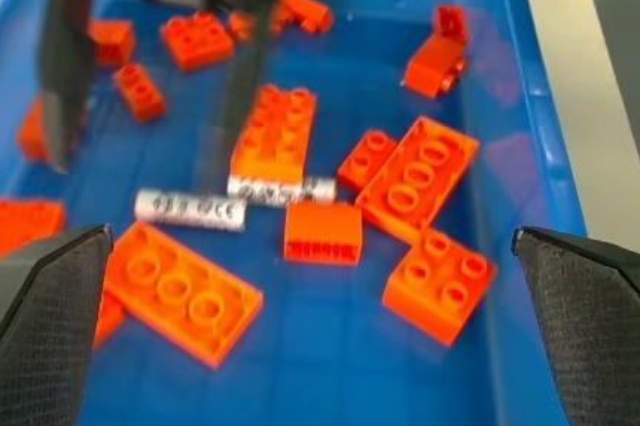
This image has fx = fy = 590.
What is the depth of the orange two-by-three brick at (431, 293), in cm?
21.6
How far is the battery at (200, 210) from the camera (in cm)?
23.1
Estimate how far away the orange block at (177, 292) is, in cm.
20.4
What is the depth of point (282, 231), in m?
0.234
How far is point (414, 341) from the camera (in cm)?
20.7
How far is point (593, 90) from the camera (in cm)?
29.8
